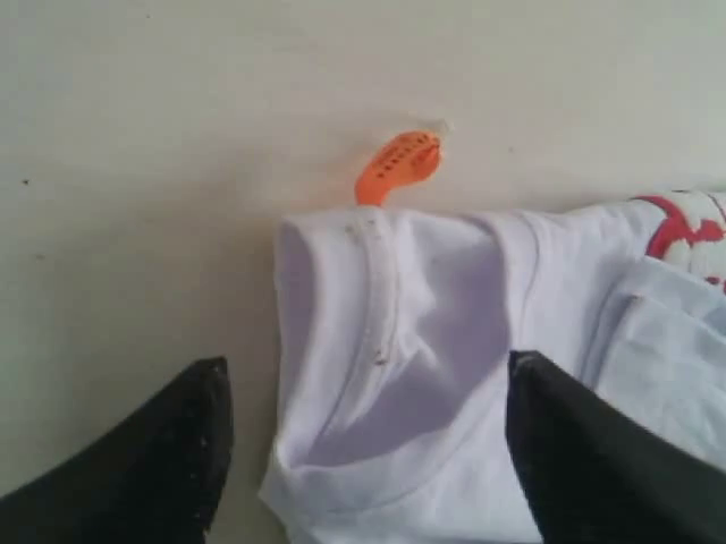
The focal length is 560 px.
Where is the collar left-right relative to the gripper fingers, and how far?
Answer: right: 0.004 m
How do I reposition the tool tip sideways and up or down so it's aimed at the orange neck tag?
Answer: right: 0.010 m / up: 0.033 m
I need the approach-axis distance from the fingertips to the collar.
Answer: 0.034 m
